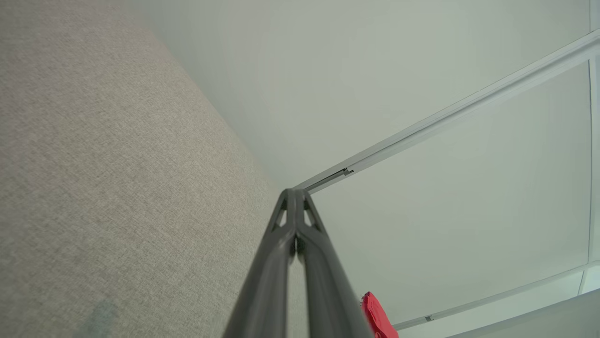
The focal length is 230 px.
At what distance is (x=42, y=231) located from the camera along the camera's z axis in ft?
0.419

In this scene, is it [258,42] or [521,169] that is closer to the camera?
[258,42]

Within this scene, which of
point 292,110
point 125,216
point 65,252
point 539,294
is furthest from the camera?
point 539,294

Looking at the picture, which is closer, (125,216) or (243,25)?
(125,216)

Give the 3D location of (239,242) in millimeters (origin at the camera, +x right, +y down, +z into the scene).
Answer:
(-70, 94, 275)

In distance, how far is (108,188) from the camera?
17.4 centimetres

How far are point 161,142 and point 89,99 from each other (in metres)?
0.070

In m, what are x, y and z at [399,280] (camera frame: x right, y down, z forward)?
(0.454, 0.525, 1.024)

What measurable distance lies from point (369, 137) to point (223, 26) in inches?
20.07

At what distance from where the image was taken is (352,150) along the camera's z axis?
742mm

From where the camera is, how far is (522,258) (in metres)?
0.903

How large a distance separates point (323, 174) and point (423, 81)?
40.4 cm

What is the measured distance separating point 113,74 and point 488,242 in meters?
1.203

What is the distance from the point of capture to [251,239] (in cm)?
29.8

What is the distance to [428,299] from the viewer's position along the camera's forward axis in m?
1.071

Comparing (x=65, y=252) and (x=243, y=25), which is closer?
(x=65, y=252)

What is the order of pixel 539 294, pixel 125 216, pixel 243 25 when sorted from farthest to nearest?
pixel 539 294 → pixel 243 25 → pixel 125 216

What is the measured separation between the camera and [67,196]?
0.484 feet

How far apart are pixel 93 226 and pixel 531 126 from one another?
978mm

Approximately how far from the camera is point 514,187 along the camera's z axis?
0.747m

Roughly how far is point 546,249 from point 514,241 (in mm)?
171

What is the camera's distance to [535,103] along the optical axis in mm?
619

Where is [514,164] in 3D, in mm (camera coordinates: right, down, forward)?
(689, 2, 707)
